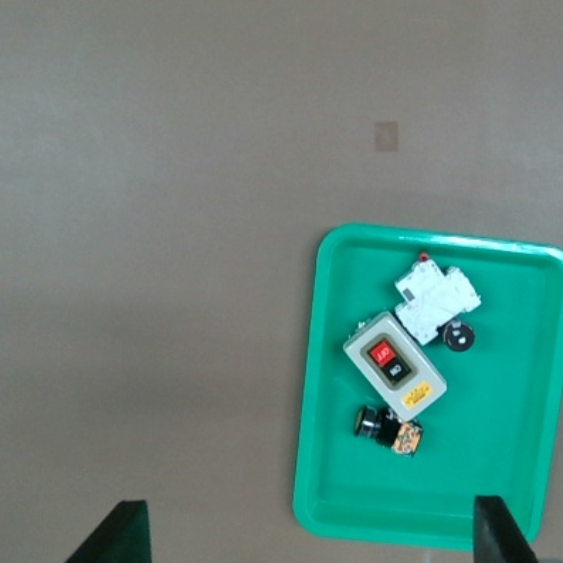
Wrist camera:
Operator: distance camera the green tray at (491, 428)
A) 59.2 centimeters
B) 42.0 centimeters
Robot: A)
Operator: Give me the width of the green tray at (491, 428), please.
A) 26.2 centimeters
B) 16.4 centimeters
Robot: A)
